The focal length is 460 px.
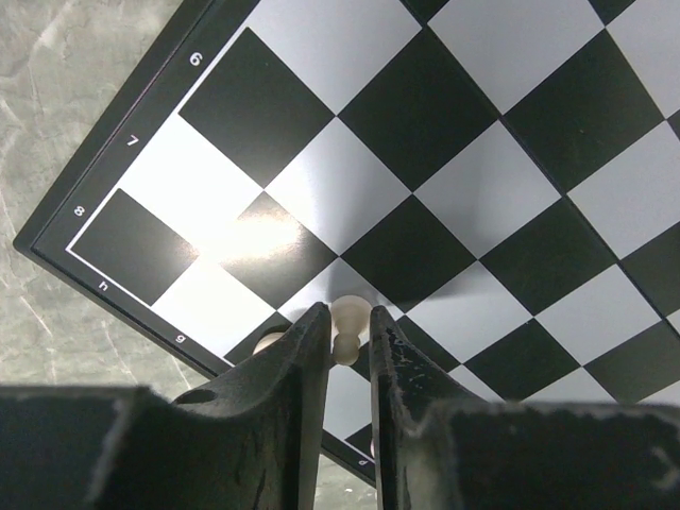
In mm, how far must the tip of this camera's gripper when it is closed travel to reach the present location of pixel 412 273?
24

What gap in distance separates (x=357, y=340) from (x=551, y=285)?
6.7 centimetres

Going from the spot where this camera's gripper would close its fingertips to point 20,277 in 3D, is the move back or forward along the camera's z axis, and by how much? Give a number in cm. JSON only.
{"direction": "forward", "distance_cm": 3.5}

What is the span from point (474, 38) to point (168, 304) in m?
0.129

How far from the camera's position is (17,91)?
0.486ft

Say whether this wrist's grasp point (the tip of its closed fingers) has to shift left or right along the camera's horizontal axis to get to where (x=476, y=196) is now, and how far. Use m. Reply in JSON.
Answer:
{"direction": "right", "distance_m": 0.038}

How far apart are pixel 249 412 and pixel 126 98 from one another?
10.5cm

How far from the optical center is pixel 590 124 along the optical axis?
0.400 feet

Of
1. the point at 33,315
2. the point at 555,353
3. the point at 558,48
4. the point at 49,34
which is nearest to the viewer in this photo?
the point at 558,48

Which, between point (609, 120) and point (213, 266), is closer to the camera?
point (609, 120)

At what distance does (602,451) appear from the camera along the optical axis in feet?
0.099

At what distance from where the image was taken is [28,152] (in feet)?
0.518

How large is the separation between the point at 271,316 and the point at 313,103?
75 millimetres

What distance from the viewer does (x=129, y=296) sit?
16.4 centimetres

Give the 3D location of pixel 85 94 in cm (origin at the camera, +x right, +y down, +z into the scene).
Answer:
(-7.9, -5.0, 14.7)

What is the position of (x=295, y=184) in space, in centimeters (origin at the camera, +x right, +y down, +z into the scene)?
(-1.3, -2.1, 13.8)

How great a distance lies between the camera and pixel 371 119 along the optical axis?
0.127 meters

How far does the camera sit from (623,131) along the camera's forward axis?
0.400ft

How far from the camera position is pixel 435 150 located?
0.425 feet

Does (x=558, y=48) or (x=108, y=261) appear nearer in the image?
(x=558, y=48)

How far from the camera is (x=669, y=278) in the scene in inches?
5.62

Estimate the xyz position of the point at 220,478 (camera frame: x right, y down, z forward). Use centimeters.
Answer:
(-1.3, 2.5, 5.2)

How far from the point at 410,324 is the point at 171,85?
0.105m

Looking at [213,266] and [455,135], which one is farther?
[213,266]

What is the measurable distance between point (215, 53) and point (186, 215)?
0.162 ft

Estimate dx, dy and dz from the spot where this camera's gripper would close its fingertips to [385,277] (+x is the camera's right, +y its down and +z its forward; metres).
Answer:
(0.012, -0.011, 0.002)

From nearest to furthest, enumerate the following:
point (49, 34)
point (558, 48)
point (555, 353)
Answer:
point (558, 48)
point (49, 34)
point (555, 353)
